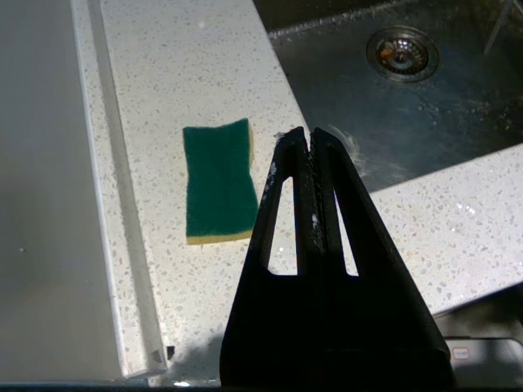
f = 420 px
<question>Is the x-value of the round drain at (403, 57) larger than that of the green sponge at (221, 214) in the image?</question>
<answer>Yes</answer>
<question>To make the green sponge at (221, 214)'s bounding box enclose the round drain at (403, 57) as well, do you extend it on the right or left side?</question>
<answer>Right</answer>
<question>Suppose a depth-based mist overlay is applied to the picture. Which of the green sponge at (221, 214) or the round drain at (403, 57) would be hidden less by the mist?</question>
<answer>The green sponge</answer>
